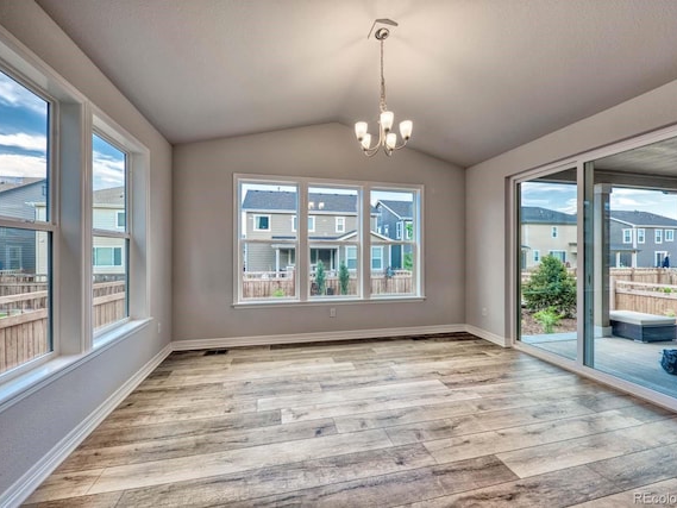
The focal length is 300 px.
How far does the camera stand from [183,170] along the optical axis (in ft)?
12.6

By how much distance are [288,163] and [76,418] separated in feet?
11.1

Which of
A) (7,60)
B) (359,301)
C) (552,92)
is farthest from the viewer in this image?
(359,301)

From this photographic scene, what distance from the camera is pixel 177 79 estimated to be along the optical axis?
2.54 m

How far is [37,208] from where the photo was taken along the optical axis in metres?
1.84

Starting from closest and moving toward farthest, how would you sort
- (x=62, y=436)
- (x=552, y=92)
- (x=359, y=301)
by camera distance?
(x=62, y=436), (x=552, y=92), (x=359, y=301)

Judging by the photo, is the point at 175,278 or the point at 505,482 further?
the point at 175,278

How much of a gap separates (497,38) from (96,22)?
9.04 ft

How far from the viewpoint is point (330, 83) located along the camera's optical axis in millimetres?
3212

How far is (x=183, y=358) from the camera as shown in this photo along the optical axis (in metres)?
3.55

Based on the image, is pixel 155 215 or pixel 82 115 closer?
pixel 82 115

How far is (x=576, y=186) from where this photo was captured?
3342mm

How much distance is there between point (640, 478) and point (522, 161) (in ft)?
10.6

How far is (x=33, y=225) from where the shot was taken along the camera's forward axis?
5.80ft

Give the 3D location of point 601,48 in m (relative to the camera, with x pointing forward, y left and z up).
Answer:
(2.25, -1.89, 1.48)

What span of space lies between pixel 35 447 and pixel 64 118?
201 cm

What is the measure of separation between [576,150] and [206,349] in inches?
189

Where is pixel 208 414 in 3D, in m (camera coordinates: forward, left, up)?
(2.35, 1.02, -1.26)

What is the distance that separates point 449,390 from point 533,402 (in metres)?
0.66

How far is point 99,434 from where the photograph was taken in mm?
2059

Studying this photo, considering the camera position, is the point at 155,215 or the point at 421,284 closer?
the point at 155,215

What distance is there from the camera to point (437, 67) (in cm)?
282

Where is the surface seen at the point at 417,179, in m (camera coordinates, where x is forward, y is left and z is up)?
(4.66, -1.18, 1.14)
